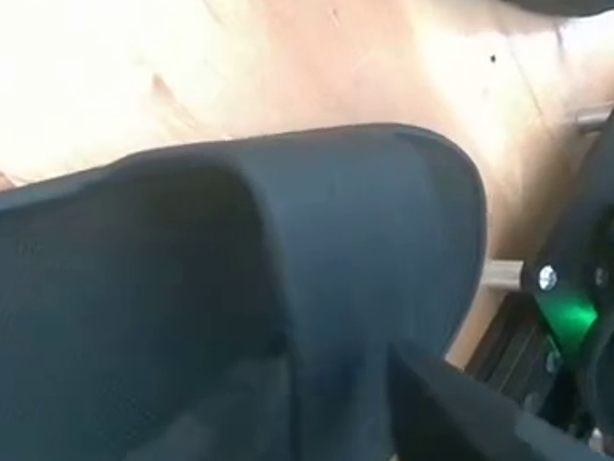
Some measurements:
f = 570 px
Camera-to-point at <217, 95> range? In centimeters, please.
16.1 cm, roughly.
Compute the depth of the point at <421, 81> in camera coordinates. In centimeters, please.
The point at <421, 81> sits about 21.1 cm away.
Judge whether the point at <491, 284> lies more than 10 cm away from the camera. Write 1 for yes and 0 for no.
1
